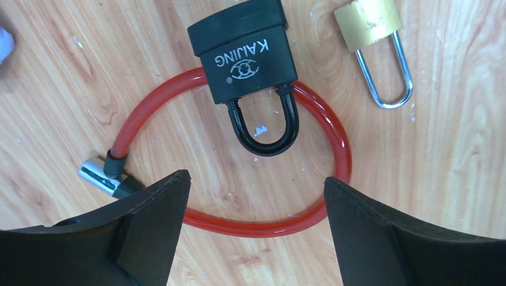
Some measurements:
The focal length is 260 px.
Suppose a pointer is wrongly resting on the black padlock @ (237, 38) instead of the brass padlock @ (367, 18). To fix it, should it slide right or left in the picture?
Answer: Right
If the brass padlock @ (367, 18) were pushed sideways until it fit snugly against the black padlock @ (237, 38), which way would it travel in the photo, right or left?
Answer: Left
